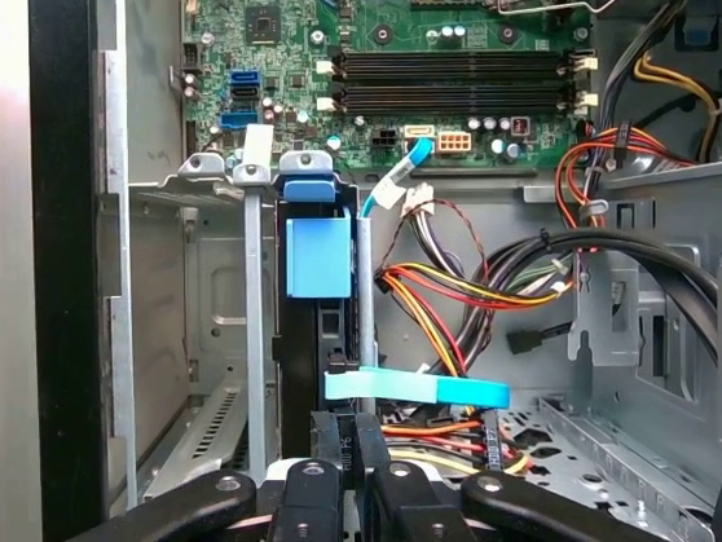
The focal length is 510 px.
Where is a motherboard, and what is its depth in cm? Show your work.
Pixel: (365, 38)
Edges: (184, 45), (590, 45)
Apparent span = 590 − 184 = 406 px
True span ≈ 24.4 cm
Depth = focal length × true span ÷ apparent span = 510 × 24.4 ÷ 406 = 30.7 cm
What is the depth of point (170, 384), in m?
0.275
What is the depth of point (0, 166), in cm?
33.0
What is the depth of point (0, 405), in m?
0.333
